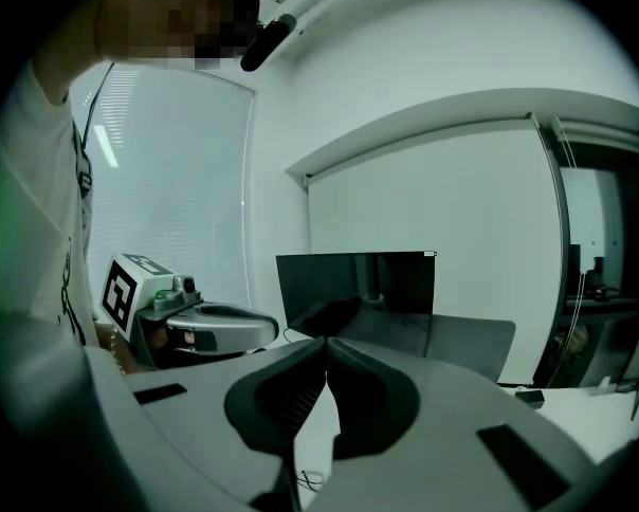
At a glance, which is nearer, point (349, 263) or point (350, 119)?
point (349, 263)

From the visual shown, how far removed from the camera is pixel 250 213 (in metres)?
0.866

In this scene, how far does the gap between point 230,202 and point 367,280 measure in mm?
812

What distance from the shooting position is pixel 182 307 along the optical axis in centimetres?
13.1

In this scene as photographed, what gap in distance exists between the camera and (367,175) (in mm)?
774

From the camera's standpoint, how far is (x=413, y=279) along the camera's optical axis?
14.75 inches

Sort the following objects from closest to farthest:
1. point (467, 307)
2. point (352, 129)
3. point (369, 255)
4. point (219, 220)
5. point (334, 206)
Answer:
point (369, 255) < point (467, 307) < point (352, 129) < point (219, 220) < point (334, 206)

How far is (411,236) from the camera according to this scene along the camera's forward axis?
654mm

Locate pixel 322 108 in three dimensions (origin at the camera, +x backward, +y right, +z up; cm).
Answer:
(-76.8, 0.9, 88.7)

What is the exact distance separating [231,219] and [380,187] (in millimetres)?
800

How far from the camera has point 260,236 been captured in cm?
91.6

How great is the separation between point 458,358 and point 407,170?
0.775 meters

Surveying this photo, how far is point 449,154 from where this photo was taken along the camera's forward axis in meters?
0.500

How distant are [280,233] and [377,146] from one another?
2.473 ft

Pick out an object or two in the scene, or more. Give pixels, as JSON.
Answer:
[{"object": "glasses", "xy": [302, 479]}]

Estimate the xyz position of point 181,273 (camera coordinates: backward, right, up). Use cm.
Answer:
(-63.9, -66.5, -8.2)

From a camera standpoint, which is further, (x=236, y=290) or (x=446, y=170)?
(x=236, y=290)

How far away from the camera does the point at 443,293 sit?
564 mm
